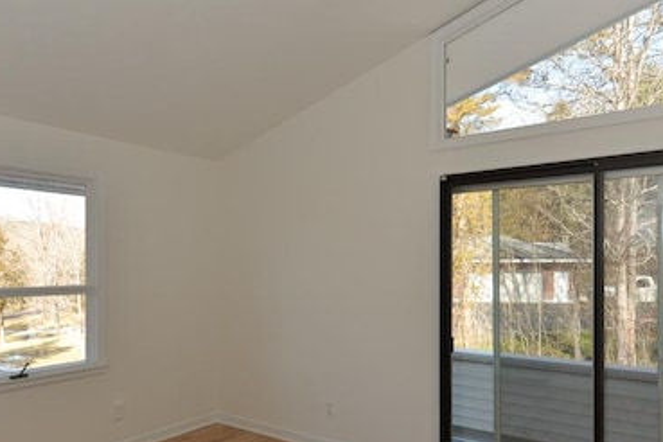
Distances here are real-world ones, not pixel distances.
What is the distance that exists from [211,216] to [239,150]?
2.23 ft

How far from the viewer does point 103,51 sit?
2859 mm

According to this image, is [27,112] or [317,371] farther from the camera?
[317,371]

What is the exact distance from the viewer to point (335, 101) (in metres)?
4.18

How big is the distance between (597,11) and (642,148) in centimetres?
90

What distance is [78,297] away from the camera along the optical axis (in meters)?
3.57

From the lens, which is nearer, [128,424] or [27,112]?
[27,112]

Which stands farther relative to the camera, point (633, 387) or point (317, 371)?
point (317, 371)

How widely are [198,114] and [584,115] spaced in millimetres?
2579

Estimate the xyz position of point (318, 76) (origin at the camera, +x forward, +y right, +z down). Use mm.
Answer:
(3904, -122, -1066)

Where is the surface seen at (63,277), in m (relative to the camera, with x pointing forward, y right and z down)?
(3.47, -1.98, 0.42)

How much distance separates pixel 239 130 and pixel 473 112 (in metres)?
1.86

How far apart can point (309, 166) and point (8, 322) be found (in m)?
2.56

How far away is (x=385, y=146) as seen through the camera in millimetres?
3914

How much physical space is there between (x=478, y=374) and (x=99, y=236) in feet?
9.55

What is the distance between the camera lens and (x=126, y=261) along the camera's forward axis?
386 centimetres

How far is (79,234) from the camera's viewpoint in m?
3.62

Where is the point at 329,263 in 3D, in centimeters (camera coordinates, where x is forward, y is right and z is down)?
(408, -4, 35)

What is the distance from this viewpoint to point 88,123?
350 centimetres

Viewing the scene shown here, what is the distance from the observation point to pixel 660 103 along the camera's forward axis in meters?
3.05

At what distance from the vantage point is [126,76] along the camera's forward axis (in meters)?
3.14
